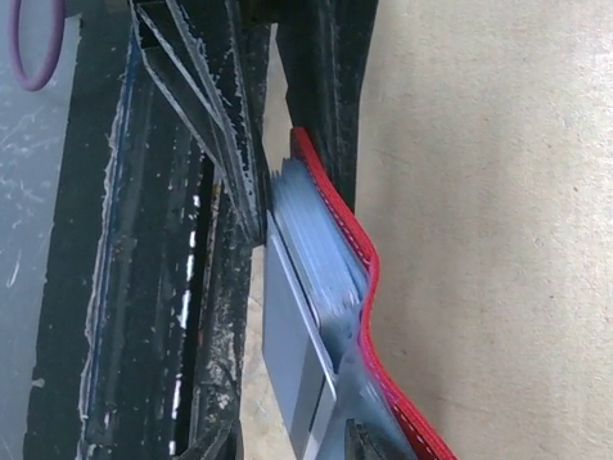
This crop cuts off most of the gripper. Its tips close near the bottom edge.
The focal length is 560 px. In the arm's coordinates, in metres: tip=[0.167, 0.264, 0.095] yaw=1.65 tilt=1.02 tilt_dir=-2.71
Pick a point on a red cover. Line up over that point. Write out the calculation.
Red cover: at (437, 455)
Where the gripper would land: (316, 446)
Gap right in the picture ~ 0.038 m
Gap up in the picture ~ -0.001 m
Picture right, in the arm's axes = (cos(yaw), sin(yaw)) = (cos(1.65), sin(1.65)) = (-0.079, 0.997)
Picture up, in the arm's axes = (-sin(yaw), cos(yaw)) = (-0.997, -0.079)
Move = gap right * picture right + gap up * picture up = 0.038 * (-0.079, 0.997) + (-0.001) * (-0.997, -0.079) = (-0.002, 0.038) m
New position = tip + move = (0.167, 0.264) + (-0.002, 0.038) = (0.165, 0.302) m
Length of the move = sqrt((-0.002)**2 + 0.038**2) = 0.038 m
Lined up already (within 0.02 m)? 0.038 >= 0.02, so no
